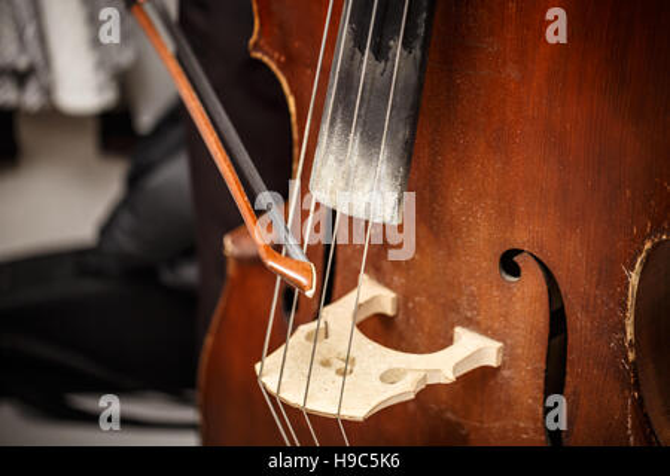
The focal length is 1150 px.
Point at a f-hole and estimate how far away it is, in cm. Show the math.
Position in the image: (554, 333)
Opposite edges: (527, 252), (562, 444)
Size in the image = √((562 - 527)² + (444 - 252)²) = 195 px
Physical size ≈ 12.0 cm
Depth = focal length · physical size / size in the image = 1150 · 12.0 / 195 = 70.8 cm
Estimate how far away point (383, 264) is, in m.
0.767
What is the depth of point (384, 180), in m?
0.696
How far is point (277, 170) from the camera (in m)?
0.973
